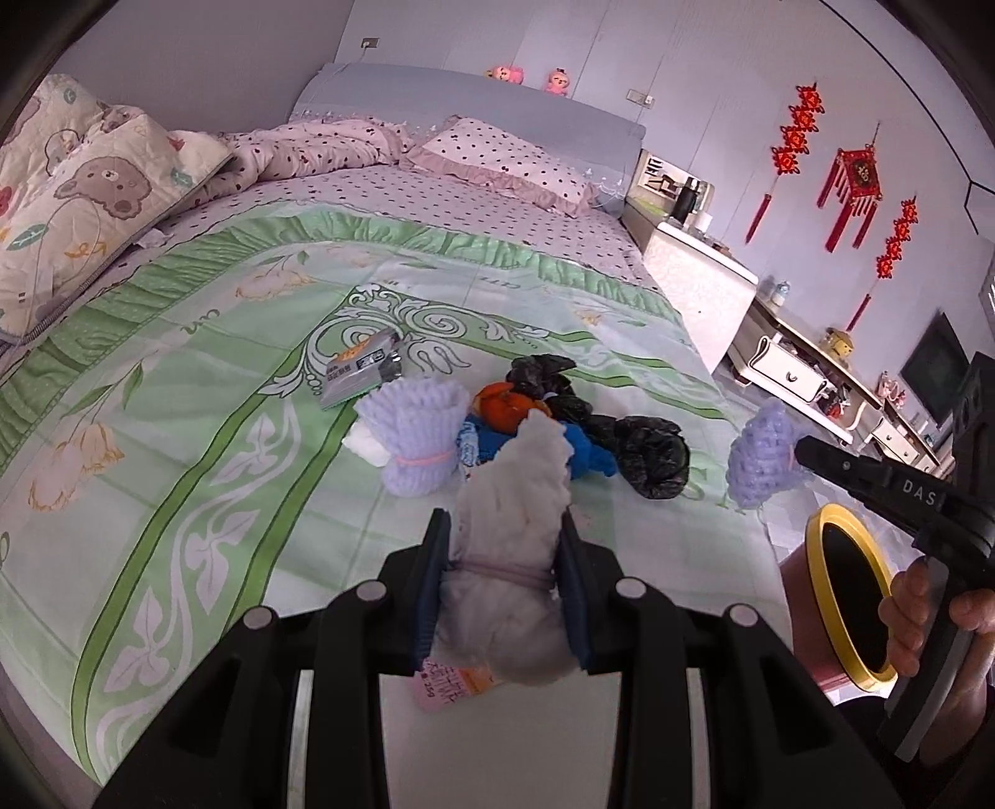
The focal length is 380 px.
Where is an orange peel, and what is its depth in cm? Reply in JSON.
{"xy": [507, 408], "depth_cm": 32.4}
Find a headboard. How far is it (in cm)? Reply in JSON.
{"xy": [467, 103], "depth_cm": 146.5}
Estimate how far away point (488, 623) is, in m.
0.088
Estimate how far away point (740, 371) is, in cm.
182.5
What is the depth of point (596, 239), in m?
1.107
